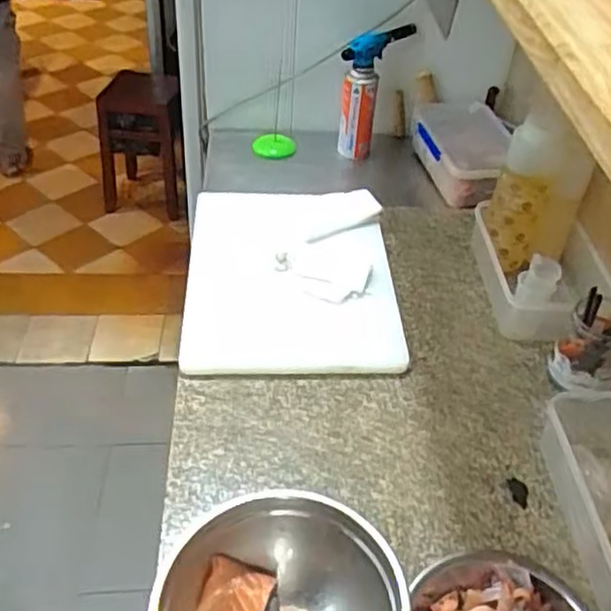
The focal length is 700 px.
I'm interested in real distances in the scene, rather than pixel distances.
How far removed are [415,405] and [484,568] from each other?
0.262 metres

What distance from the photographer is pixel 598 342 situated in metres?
0.876

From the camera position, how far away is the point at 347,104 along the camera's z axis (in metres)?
1.299

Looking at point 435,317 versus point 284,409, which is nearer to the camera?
point 284,409

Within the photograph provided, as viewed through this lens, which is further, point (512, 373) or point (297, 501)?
point (512, 373)

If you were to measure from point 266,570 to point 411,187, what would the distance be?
0.935 m

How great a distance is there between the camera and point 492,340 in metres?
1.007

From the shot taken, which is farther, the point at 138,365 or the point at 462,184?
the point at 138,365

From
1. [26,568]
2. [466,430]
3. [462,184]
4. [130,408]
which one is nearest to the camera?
[466,430]

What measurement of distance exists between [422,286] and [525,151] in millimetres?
256

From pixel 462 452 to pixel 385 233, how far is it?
476 mm

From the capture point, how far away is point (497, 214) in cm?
105.5

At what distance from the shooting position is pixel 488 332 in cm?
102.3

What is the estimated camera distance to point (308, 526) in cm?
69.0

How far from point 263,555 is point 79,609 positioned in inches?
47.31

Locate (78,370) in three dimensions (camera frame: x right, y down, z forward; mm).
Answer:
(-725, 206, 2268)

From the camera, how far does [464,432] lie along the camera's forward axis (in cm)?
86.8

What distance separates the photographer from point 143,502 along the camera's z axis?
6.087ft

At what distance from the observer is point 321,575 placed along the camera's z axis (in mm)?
678

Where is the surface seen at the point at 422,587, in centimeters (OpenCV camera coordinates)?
(11.4, 27.4, 67.8)

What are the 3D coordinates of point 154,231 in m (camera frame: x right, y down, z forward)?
(-0.591, -0.292, 2.769)

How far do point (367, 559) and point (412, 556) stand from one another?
112 millimetres

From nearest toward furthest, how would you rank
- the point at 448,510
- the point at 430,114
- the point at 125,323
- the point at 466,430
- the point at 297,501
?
the point at 297,501 → the point at 448,510 → the point at 466,430 → the point at 430,114 → the point at 125,323
